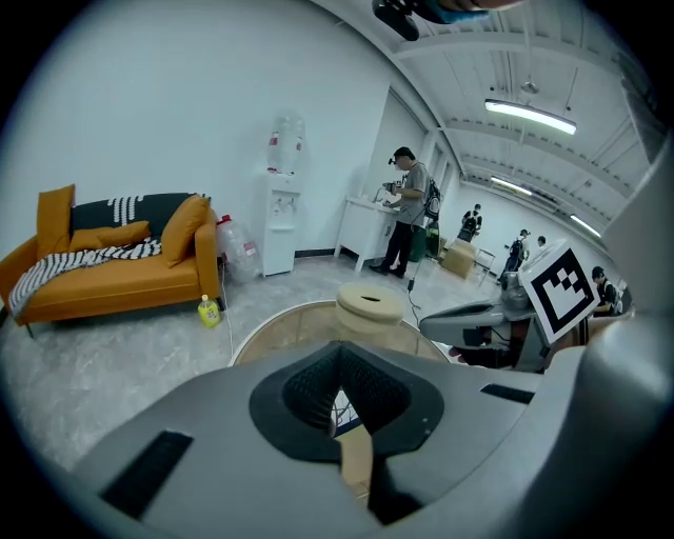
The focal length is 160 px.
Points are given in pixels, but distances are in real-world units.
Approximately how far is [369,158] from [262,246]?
1626 mm

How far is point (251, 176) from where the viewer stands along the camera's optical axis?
3.624 feet

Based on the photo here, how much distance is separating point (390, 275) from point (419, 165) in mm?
1372

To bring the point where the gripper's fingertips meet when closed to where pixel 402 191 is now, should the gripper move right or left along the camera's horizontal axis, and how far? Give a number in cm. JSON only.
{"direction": "right", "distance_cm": 68.7}

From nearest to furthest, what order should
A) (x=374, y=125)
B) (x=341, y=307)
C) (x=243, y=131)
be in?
(x=341, y=307), (x=243, y=131), (x=374, y=125)

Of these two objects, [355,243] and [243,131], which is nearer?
[243,131]

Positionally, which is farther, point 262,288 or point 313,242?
point 313,242

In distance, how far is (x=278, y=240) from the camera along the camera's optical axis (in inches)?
49.44

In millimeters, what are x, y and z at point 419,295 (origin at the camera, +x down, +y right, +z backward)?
(348, 946, -1728)

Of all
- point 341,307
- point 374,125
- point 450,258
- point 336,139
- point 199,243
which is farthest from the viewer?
point 450,258

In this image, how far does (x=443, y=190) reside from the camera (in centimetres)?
365.1

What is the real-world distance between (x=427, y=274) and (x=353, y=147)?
2.150 meters

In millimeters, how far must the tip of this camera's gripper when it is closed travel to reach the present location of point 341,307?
366

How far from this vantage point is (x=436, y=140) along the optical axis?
8.152 feet

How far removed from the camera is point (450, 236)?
468.5 cm

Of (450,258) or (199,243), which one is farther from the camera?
(450,258)

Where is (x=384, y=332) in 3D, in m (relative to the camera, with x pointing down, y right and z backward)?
(0.203, 0.141, -0.453)

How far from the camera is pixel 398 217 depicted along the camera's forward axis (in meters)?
1.751

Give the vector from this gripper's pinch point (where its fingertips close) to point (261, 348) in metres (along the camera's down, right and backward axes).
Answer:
(0.160, -0.204, -0.247)

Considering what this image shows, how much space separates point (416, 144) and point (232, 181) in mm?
2980

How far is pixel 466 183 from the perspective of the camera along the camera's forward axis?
3.981 meters

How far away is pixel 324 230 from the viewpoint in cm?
187.0

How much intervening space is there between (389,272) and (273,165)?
178.1 centimetres

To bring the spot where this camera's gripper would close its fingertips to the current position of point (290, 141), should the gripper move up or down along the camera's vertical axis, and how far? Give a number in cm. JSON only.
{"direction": "up", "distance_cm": 97.1}

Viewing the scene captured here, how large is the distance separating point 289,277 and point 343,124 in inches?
65.04

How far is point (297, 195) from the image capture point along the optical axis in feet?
3.882

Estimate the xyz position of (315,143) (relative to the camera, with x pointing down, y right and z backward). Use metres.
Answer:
(-1.152, -0.219, -1.281)
